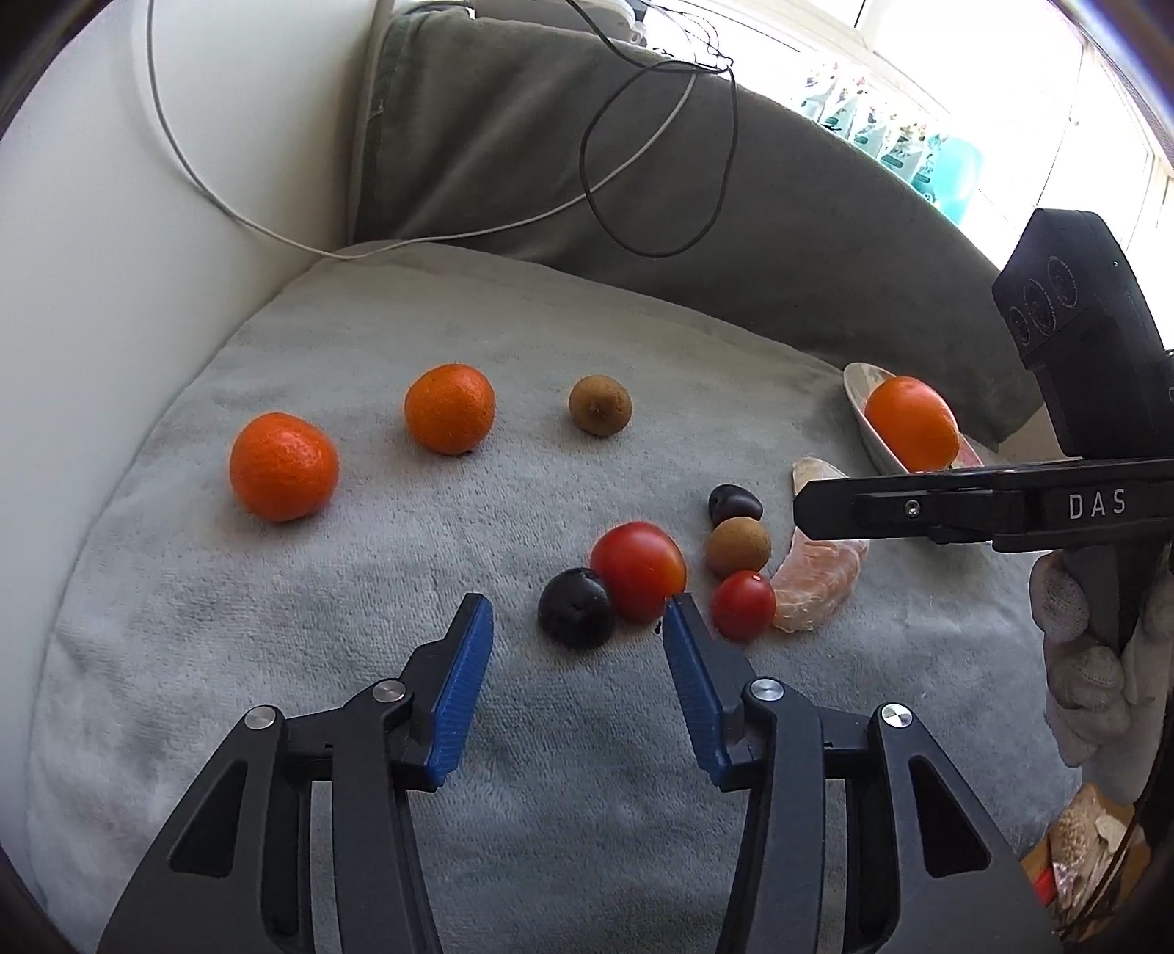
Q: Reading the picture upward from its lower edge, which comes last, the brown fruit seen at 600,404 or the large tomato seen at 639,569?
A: The brown fruit.
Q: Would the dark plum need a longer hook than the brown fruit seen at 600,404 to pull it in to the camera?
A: No.
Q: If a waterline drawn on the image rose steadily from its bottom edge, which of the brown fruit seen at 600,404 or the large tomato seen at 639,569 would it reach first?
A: The large tomato.
